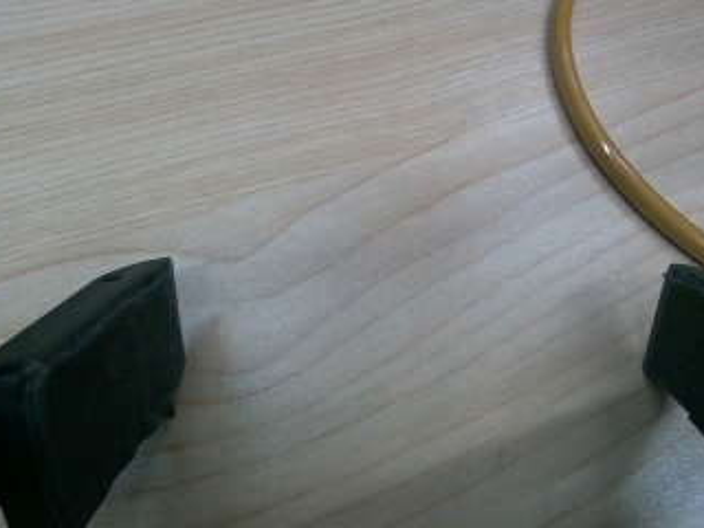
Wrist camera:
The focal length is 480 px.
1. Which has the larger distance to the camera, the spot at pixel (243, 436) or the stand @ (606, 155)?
The stand @ (606, 155)
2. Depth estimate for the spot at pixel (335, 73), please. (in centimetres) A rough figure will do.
15 cm
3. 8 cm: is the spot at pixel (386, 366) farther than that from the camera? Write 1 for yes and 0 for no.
1
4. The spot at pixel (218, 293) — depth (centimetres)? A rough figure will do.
12 cm
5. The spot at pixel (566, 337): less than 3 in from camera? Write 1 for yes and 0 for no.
0
